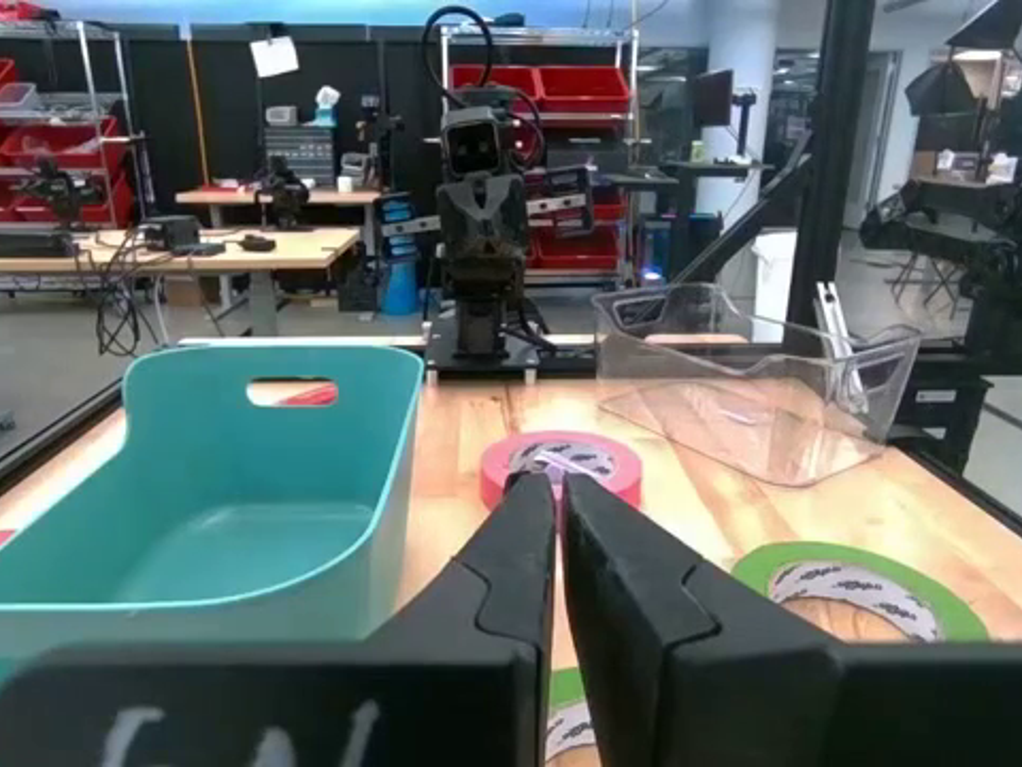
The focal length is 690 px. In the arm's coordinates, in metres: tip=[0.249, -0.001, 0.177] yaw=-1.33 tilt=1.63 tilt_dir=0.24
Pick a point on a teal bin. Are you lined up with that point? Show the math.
Teal bin: at (224, 540)
Spot straight below the gripper: below the image
Gap right in the image ≈ -0.185 m
Gap up in the image ≈ 0.298 m
Image right, in the arm's axes = (cos(yaw), sin(yaw)) = (cos(-1.33), sin(-1.33)) = (0.238, -0.971)
Image up, in the arm's axes = (-sin(yaw), cos(yaw)) = (0.971, 0.238)
Move = gap right × image right + gap up × image up = -0.185 × (0.238, -0.971) + 0.298 × (0.971, 0.238) = (0.245, 0.251) m
Target = tip + move = (0.249, -0.001) + (0.245, 0.251) = (0.494, 0.250) m
Length of the move = √(0.245² + 0.251²) = 0.351 m
Lined up (within 0.02 m)? 0.351 ≥ 0.02, so no
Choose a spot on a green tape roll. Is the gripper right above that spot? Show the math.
Green tape roll: at (782, 561)
Spot straight below the gripper: below the image
Gap right in the image ≈ 0.152 m
Gap up in the image ≈ 0.248 m
Image right, in the arm's axes = (cos(yaw), sin(yaw)) = (cos(-1.33), sin(-1.33)) = (0.238, -0.971)
Image up, in the arm's axes = (-sin(yaw), cos(yaw)) = (0.971, 0.238)
Move = gap right × image right + gap up × image up = 0.152 × (0.238, -0.971) + 0.248 × (0.971, 0.238) = (0.277, -0.089) m
Target = tip + move = (0.249, -0.001) + (0.277, -0.089) = (0.526, -0.090) m
Length of the move = √(0.277² + (-0.089)²) = 0.291 m
Lined up (within 0.02 m)? 0.291 ≥ 0.02, so no
